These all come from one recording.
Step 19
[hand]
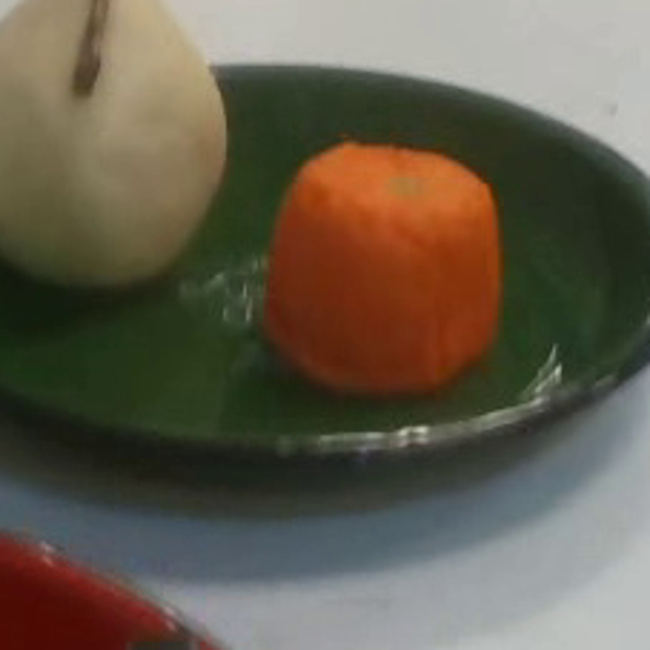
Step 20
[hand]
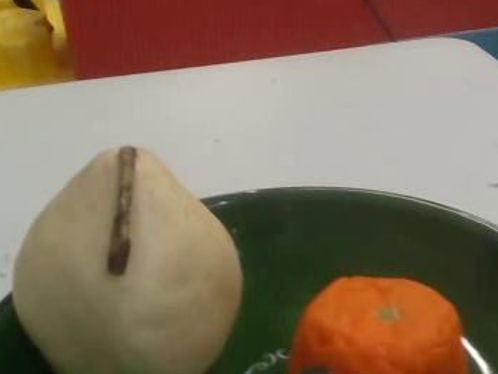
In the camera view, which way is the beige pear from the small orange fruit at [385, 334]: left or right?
left
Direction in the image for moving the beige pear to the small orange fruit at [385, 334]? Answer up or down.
down
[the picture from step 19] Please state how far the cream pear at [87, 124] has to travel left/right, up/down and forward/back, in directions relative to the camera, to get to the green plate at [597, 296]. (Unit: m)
right 0.140, then down 0.044, then forward 0.028
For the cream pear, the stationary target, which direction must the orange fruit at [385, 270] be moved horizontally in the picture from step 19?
left
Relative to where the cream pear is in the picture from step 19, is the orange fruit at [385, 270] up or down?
down
